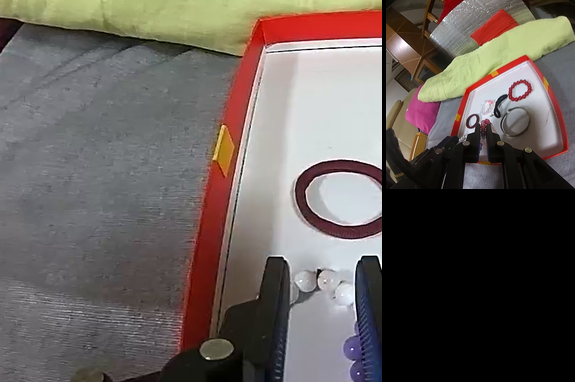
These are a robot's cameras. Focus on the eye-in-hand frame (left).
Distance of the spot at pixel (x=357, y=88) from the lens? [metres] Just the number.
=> 0.245
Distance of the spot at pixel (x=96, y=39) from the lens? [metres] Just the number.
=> 0.373
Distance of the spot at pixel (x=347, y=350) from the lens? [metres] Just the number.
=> 0.143
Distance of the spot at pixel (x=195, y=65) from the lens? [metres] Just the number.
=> 0.319
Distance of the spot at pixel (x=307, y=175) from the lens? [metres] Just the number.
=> 0.204
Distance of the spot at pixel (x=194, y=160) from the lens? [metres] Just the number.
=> 0.250
